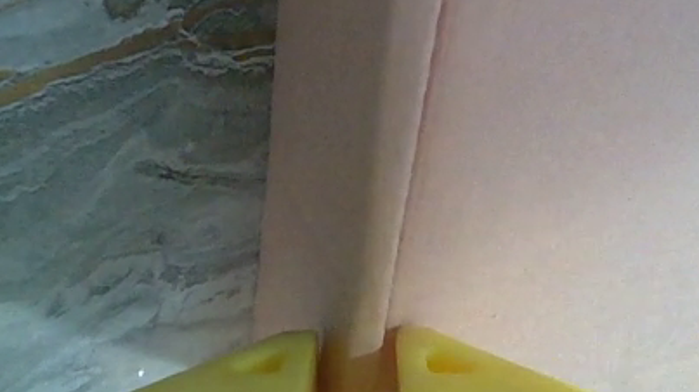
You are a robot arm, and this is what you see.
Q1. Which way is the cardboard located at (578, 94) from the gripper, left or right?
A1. right

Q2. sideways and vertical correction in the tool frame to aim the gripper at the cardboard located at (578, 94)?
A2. right: 31 mm, up: 35 mm

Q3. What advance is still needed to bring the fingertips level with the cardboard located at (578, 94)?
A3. 14 mm

